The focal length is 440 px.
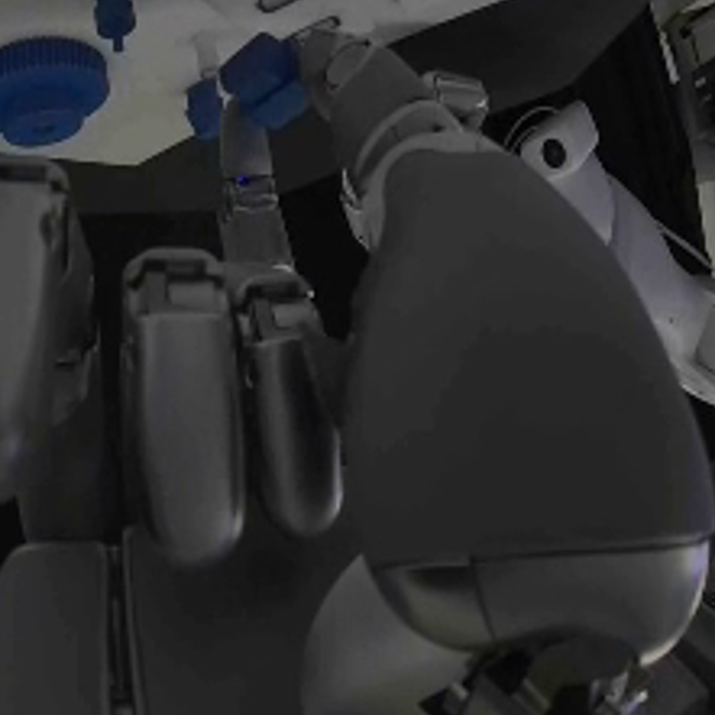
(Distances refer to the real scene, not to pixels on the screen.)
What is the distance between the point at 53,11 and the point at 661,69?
5.522 ft

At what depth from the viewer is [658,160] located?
1206 millimetres

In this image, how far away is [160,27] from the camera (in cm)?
14.7

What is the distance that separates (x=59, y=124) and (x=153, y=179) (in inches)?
9.02

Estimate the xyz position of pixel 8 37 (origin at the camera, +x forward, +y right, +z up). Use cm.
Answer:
(10.8, -13.1, 8.5)

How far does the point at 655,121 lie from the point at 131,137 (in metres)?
1.58

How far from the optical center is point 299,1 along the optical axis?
0.15 m

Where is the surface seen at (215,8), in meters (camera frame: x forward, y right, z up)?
(0.135, -0.055, 0.104)

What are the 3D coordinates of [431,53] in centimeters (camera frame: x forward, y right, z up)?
(28.6, 5.8, 17.9)

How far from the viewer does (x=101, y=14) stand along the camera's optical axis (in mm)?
107

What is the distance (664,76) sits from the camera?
1.14m

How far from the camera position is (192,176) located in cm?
40.0

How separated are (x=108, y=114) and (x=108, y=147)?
4.9 cm

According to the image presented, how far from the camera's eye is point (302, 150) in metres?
0.45

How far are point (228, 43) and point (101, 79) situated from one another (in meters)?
0.07

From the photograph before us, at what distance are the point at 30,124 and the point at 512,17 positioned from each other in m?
0.31

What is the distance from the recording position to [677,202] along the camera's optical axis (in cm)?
119.0

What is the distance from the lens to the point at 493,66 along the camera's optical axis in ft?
1.18
